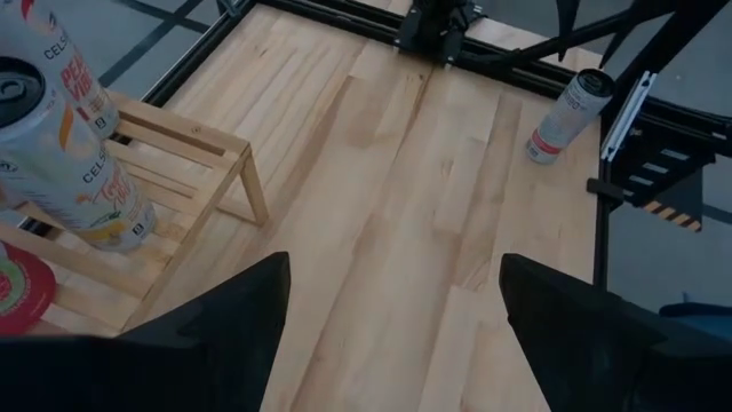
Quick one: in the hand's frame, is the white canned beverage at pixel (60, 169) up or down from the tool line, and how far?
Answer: 3 millimeters up
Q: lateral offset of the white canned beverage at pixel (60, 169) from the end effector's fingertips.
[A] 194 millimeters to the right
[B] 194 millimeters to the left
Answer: B
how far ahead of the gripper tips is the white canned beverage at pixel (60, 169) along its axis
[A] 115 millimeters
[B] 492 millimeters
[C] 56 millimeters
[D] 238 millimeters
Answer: A
